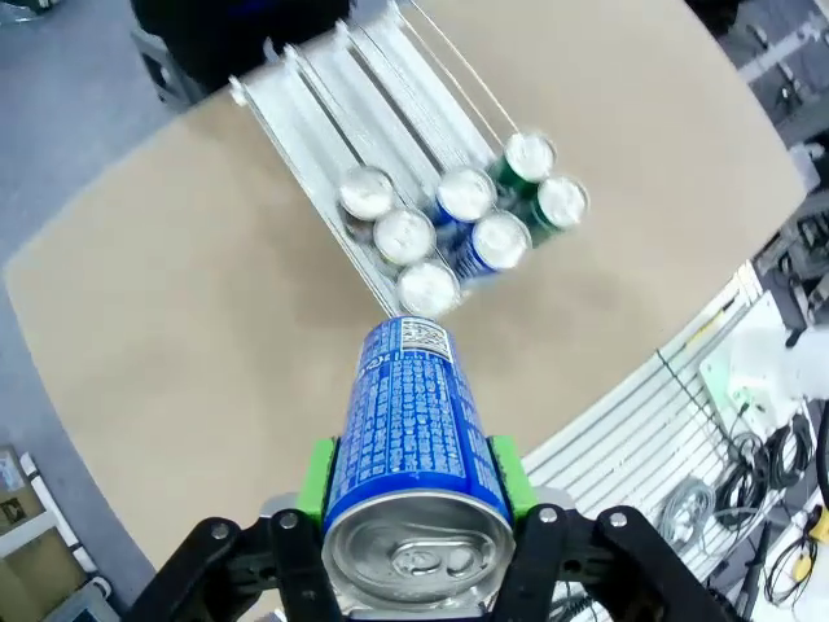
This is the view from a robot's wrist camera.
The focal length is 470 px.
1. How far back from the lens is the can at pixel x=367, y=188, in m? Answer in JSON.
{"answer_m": 0.406}
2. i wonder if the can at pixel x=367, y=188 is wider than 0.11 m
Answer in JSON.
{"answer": false}
